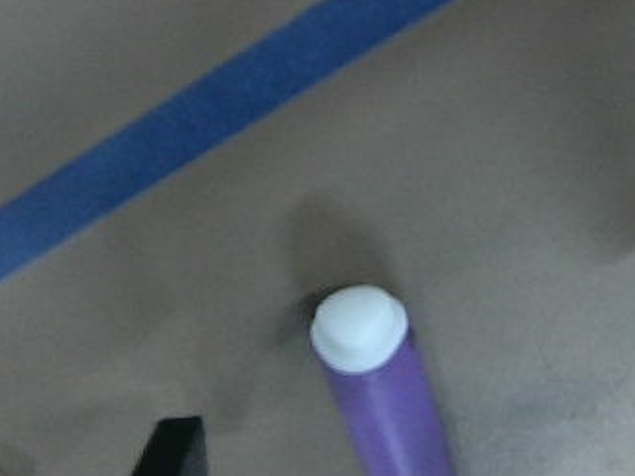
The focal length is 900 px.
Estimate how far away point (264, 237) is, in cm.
13.8
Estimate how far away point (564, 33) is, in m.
0.125
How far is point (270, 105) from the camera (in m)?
0.127
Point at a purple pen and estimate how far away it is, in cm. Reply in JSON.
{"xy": [362, 337], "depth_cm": 13.5}
